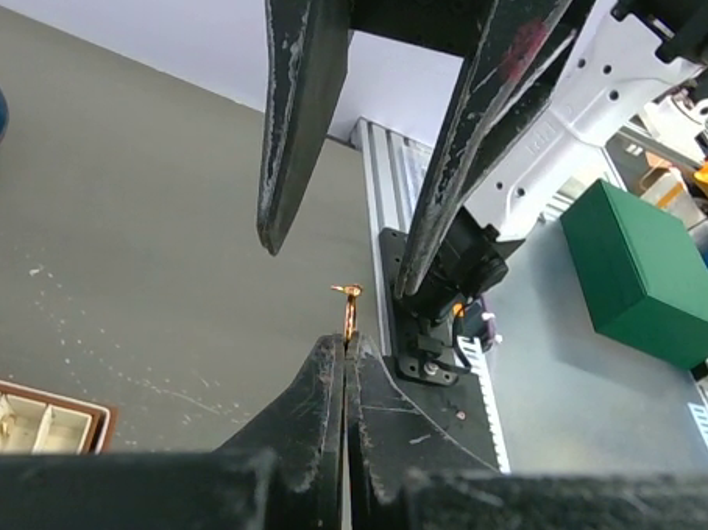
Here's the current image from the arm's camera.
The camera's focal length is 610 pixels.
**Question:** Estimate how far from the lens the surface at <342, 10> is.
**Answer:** 0.153 meters

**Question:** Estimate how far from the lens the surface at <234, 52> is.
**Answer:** 0.762 meters

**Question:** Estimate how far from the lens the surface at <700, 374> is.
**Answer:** 0.841 meters

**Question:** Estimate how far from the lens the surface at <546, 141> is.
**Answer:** 0.484 meters

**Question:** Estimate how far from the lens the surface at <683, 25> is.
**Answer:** 0.403 meters

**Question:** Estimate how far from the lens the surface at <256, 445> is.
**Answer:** 0.081 meters

